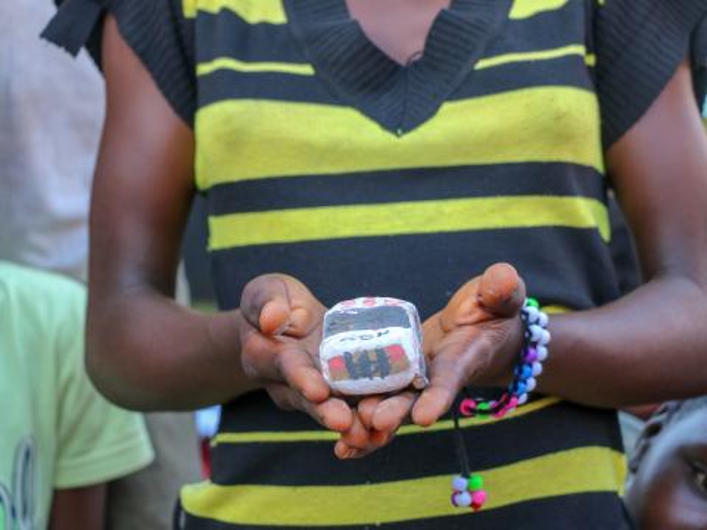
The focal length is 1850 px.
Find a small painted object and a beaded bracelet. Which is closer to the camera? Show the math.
Small painted object: at (373, 346), depth ~ 115.9 cm
Beaded bracelet: at (505, 402), depth ~ 130.3 cm
Depths: 115.9 < 130.3
Closer: small painted object
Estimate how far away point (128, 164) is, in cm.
148.2
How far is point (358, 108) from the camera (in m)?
1.421
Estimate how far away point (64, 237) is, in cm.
186.0
